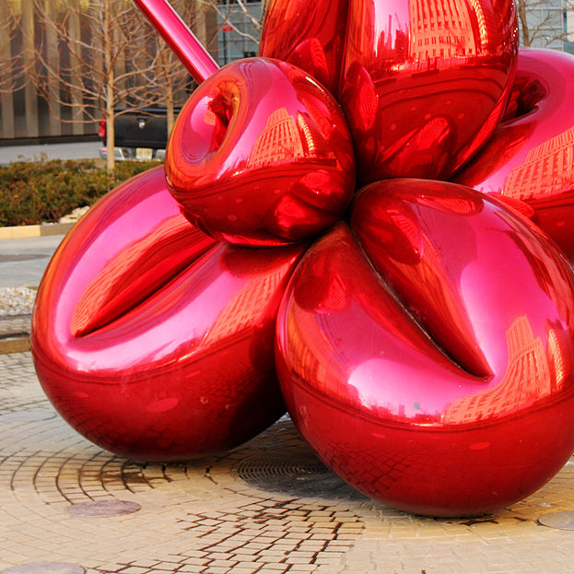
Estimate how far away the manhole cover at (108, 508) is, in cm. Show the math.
Opposite edges: (67, 510), (140, 506)
True span ≈ 33.2 cm
Span in the image = √((140 - 67)² + (510 - 506)²) = 73 px
Focal length ≈ 1100 px
Distance from the camera = focal length × true span / span in the image = 1100 × 33.2 / 73 = 500.3 cm
